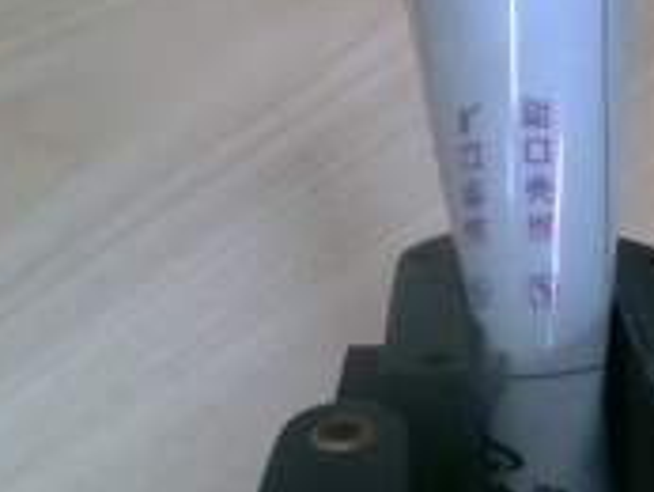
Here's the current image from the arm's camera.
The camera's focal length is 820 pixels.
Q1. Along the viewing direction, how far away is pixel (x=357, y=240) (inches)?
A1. 7.2 inches

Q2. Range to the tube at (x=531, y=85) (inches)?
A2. 3.1 inches

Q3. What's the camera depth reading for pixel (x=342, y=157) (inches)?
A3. 7.4 inches

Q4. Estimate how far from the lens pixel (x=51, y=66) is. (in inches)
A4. 7.4 inches

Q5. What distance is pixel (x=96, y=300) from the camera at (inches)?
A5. 6.9 inches

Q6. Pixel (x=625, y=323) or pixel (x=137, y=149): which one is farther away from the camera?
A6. pixel (x=137, y=149)

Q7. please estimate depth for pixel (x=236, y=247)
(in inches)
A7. 7.1 inches

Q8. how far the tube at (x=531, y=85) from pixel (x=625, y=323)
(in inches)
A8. 1.1 inches

